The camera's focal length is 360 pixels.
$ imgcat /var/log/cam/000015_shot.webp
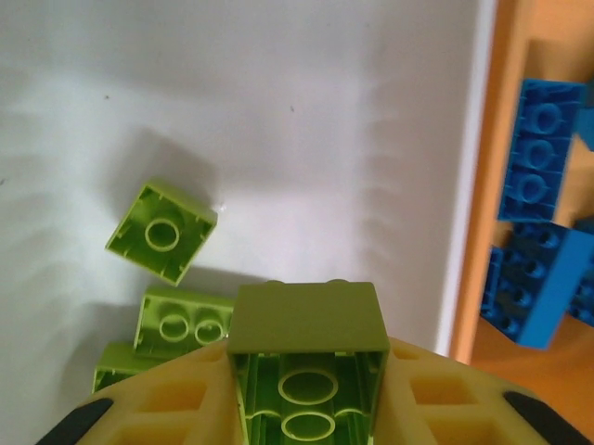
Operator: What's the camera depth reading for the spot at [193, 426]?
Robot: 5.6cm
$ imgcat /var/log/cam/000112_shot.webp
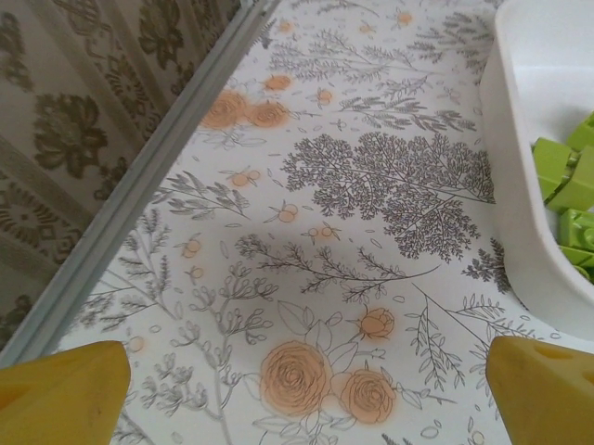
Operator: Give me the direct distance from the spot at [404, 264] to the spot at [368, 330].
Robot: 4.8cm
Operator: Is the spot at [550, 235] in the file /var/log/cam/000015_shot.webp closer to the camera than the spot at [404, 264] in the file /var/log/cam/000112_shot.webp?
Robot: Yes
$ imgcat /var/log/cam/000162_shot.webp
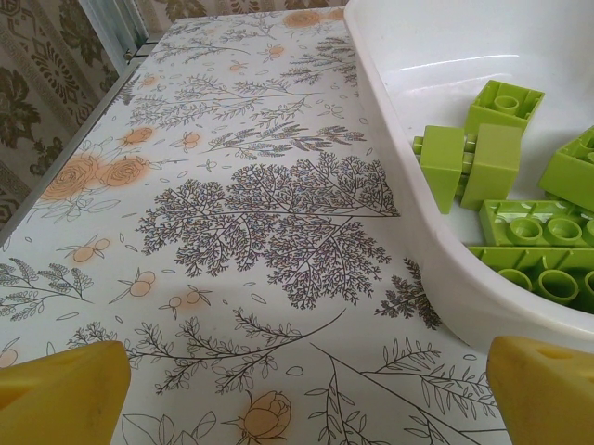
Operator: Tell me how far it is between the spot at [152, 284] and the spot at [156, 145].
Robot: 11.9cm
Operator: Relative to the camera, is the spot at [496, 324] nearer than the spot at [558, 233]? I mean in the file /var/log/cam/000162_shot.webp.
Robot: Yes
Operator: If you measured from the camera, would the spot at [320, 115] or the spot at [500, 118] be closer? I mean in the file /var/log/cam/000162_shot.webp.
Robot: The spot at [500, 118]
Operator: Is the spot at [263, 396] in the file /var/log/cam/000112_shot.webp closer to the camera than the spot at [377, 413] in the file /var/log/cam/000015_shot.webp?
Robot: No
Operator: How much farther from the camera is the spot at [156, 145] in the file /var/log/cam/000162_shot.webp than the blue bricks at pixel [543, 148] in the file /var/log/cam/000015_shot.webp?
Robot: 9.5cm
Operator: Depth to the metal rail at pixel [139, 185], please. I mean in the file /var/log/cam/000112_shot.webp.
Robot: 29.0cm
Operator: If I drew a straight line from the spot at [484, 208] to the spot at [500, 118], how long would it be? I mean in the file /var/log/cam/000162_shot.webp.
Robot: 6.1cm
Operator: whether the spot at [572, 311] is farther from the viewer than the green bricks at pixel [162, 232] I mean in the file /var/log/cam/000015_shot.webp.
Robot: Yes
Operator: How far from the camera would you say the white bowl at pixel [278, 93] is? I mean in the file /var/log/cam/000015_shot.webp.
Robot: 16.0cm
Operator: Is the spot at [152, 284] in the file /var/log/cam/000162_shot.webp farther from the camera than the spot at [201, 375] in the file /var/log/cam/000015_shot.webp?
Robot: Yes
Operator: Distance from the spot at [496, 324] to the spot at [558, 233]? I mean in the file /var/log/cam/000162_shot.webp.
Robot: 8.1cm
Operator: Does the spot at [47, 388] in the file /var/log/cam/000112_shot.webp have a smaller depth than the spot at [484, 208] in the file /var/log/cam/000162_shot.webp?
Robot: Yes
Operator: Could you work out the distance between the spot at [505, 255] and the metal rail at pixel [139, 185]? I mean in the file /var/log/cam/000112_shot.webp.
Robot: 26.7cm
